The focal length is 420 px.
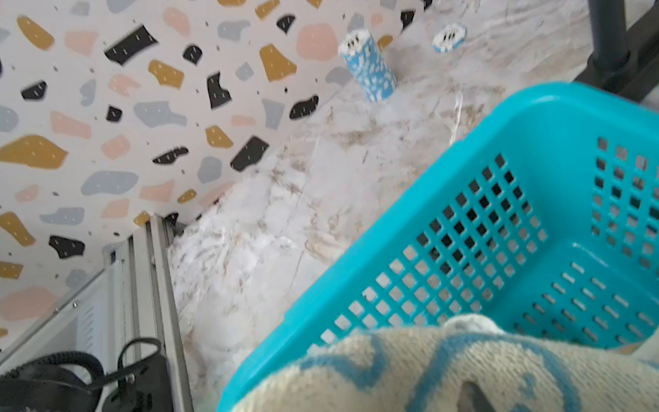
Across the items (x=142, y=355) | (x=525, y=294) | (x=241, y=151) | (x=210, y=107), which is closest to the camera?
(x=525, y=294)

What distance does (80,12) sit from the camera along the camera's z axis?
45.8 cm

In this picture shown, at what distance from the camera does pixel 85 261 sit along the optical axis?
60.6 centimetres

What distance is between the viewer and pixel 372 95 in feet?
1.54

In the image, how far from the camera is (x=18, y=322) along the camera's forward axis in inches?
24.23

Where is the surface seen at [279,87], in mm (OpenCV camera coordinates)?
(-66, -155, 578)

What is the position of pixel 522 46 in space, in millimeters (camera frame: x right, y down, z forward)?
(197, -151, 392)

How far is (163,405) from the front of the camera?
1.257ft

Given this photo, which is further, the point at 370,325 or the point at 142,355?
the point at 142,355

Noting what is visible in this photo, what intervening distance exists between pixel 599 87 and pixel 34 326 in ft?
2.34

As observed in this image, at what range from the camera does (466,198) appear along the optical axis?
239mm

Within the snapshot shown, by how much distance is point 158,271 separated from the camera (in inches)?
20.79

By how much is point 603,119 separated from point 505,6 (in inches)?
11.97

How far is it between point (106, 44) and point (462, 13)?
1.346ft

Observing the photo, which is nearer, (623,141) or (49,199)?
(623,141)

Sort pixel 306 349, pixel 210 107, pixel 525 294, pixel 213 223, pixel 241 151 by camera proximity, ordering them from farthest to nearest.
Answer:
pixel 241 151 → pixel 210 107 → pixel 213 223 → pixel 525 294 → pixel 306 349

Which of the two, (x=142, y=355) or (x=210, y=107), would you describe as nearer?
(x=142, y=355)

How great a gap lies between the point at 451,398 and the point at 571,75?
0.34 m

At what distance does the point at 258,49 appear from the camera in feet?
1.78

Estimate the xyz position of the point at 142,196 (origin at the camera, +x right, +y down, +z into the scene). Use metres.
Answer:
(-0.246, -0.015, 0.587)

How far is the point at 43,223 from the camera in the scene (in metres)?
0.56

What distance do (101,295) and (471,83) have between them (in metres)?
0.51

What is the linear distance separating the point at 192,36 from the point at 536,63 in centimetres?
39.2
